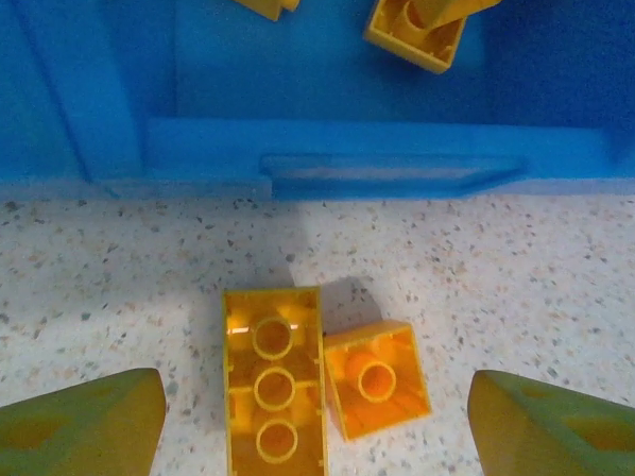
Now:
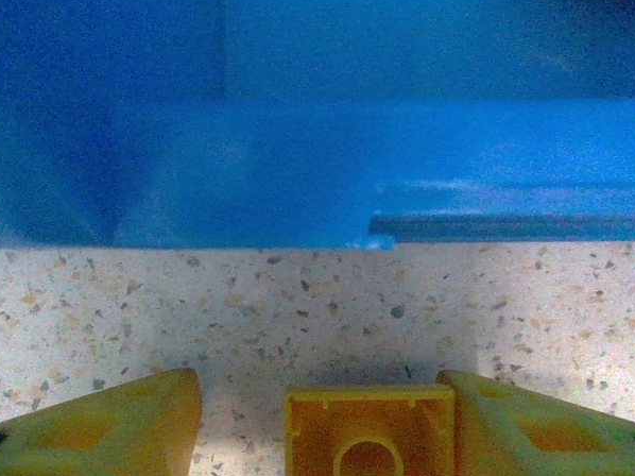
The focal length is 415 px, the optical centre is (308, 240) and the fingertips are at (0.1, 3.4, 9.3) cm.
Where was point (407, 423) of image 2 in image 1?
[293, 309]
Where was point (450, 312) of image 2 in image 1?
[322, 257]
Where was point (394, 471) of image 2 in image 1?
[288, 338]
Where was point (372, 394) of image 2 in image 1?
[273, 290]
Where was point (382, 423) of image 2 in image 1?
[280, 310]
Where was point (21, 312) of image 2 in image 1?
[27, 268]
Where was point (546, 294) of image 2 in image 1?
[379, 244]
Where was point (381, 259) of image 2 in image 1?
[279, 225]
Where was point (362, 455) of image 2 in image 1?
[269, 330]
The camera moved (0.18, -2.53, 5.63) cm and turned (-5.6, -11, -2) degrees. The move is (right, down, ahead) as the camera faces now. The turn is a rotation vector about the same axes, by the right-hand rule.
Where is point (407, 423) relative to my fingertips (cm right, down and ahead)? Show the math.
Same point in image 1: (293, 309)
Lens distortion: small
Corrected for the turn = (293, 309) rotated by (5.6, 11, 2) degrees = (371, 269)
Parallax in y = 269 - 423 = -154 px
Pixels from centre = 269 - 240 = 29 px
Depth = (focal length * move down - pixels from centre * move ahead) / parallax = (415 * (-2.53) - 29 * 5.63) / (-154) = (-1049.95 - 163.27) / (-154) = -1213.22 / (-154) = 7.9 cm
Right of the camera = (x - centre x) * depth / focal length = (407 - 308) * 7.9 / 415 = 1.9 cm
Down from the camera = (y - centre y) * depth / focal length = (423 - 240) * 7.9 / 415 = 3.5 cm
Offset = (right, down, depth) - fingertips = (1.9, 3.5, 7.9) - (0.1, 3.4, 9.3) = (1.8, 0.1, -1.4) cm
Between the fingers? yes
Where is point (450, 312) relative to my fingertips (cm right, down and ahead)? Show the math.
Same point in image 1: (322, 257)
Lens distortion: small
Corrected for the turn = (322, 257) rotated by (5.6, 11, 2) degrees = (403, 218)
Parallax in y = 218 - 312 = -94 px
Pixels from centre = 218 - 240 = -22 px
Depth = (focal length * move down - pixels from centre * move ahead) / parallax = (415 * (-2.53) - (-22) * 5.63) / (-94) = (-1049.95 - (-123.86)) / (-94) = -926.09 / (-94) = 9.9 cm
Right of the camera = (x - centre x) * depth / focal length = (450 - 308) * 9.9 / 415 = 3.4 cm
Down from the camera = (y - centre y) * depth / focal length = (312 - 240) * 9.9 / 415 = 1.7 cm
Offset = (right, down, depth) - fingertips = (3.4, 1.7, 9.9) - (0.1, 3.4, 9.3) = (3.3, -1.7, 0.6) cm
Between the fingers? maybe
